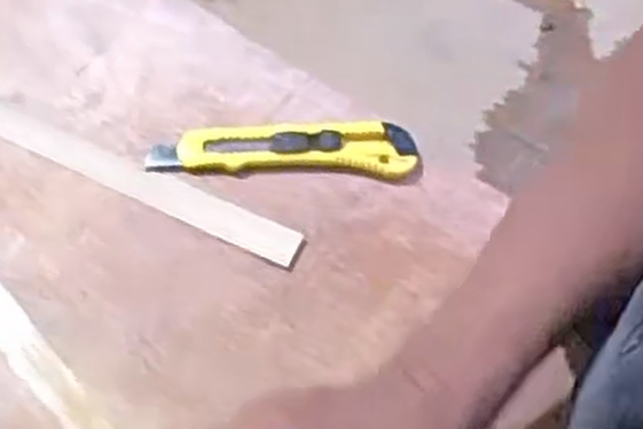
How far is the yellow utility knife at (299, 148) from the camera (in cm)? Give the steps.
Edge pixels: (151, 148), (421, 160)
True span parallel to the image plane ~ 16.6 cm
Apparent span = sqrt((421 - 151)**2 + (160 - 148)**2) = 270 px
Focal length ~ 900 px
Depth = focal length * true span / apparent span = 900 * 16.6 / 270 = 55.3 cm
